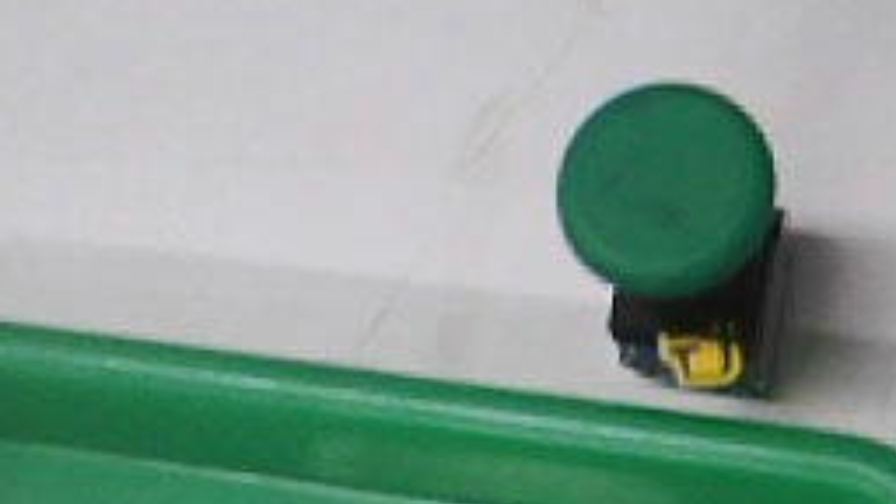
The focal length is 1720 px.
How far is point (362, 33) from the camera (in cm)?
40.2
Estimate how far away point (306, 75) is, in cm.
40.0
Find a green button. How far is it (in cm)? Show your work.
Pixel: (670, 169)
Opposite edges: (558, 190), (771, 190)
Apparent span = 771 - 558 = 213 px
True span ≈ 3.7 cm
Depth = focal length × true span / apparent span = 1720 × 3.7 / 213 = 29.9 cm
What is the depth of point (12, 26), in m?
0.41
